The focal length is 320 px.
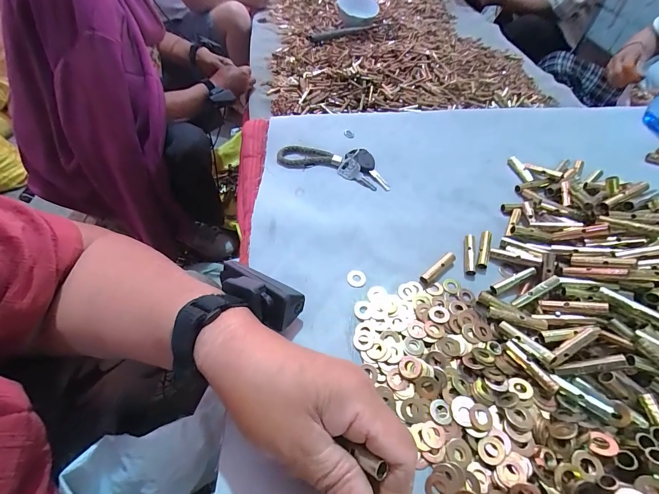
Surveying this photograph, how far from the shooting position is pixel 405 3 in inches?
56.10

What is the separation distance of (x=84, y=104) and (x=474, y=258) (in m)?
0.83

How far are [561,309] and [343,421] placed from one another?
0.21 metres

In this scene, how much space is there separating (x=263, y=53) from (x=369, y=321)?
1053 mm

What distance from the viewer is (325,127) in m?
0.42

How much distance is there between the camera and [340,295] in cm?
28.5

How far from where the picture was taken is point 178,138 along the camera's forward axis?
706 mm

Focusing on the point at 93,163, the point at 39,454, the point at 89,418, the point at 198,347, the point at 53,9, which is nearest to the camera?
the point at 198,347

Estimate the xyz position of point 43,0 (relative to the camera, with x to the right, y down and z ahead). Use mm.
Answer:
(-555, -478, 612)

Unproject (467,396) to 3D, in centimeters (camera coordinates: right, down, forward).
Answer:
(9.9, 10.8, 22.7)

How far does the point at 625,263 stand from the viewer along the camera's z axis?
0.26 m

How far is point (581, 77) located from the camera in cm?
105.5

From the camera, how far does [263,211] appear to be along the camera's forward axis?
328mm

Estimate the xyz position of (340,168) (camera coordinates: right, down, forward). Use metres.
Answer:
(0.013, -0.094, 0.378)

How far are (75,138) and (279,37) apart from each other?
751mm

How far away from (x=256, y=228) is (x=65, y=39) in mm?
673

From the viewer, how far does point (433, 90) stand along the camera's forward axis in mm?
788

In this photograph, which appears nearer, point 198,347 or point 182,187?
point 198,347

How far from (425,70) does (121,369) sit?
0.90 meters

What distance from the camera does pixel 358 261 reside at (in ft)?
1.00

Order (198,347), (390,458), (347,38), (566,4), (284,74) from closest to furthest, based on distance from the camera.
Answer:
(390,458) < (198,347) < (284,74) < (347,38) < (566,4)

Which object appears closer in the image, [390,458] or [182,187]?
[390,458]
